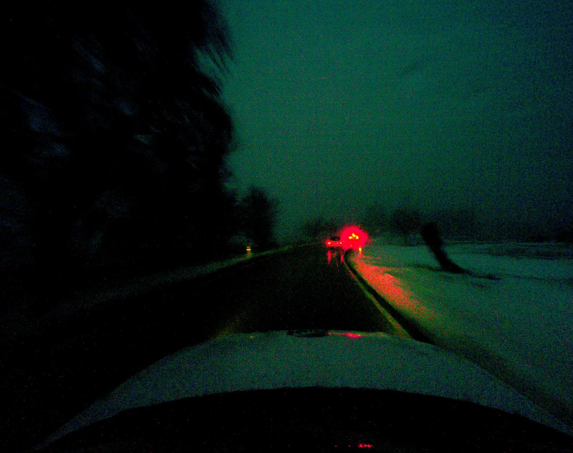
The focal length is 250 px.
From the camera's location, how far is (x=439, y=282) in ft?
23.4

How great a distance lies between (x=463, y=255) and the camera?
1535cm

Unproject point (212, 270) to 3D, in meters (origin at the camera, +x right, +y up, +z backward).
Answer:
(-3.22, -1.92, -11.44)

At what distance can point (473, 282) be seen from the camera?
24.1 ft

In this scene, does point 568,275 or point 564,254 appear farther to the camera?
point 564,254

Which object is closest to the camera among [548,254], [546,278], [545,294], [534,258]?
[545,294]

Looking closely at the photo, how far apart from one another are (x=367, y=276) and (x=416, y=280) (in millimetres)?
2009

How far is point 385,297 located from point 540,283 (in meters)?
4.99

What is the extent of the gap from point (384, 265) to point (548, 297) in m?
5.63

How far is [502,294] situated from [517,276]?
3.08 metres

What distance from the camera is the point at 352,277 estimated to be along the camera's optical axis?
28.8 ft

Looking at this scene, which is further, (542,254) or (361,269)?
(542,254)

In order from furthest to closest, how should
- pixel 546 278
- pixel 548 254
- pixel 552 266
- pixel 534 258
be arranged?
pixel 548 254 → pixel 534 258 → pixel 552 266 → pixel 546 278

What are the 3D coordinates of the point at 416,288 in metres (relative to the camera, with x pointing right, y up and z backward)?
(3.34, -1.55, -6.21)

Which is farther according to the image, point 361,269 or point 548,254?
point 548,254

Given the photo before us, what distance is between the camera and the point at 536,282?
7058mm

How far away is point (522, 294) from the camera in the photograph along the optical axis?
5783 millimetres

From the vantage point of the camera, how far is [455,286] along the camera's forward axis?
263 inches

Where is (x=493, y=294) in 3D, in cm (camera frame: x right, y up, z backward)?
(517, -166, -591)

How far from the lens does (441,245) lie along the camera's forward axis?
380 inches

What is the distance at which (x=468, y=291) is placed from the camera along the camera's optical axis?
6.09 meters

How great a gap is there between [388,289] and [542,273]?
257 inches

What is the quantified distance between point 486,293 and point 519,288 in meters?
1.44
